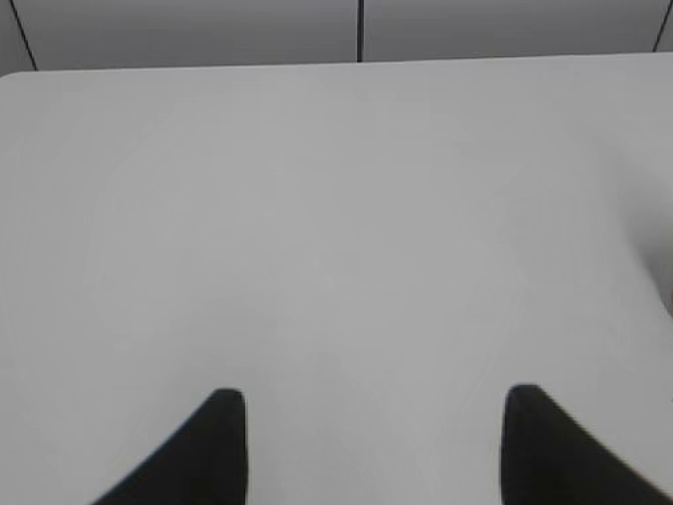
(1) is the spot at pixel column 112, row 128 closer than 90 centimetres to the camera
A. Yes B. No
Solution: A
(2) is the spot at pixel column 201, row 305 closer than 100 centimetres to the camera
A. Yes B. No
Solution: A
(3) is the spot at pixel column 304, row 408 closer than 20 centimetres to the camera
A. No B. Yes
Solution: A
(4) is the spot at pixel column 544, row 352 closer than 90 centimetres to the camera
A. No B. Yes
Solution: B
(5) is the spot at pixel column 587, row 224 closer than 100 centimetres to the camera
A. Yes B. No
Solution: A
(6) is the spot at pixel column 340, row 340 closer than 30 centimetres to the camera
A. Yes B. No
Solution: B
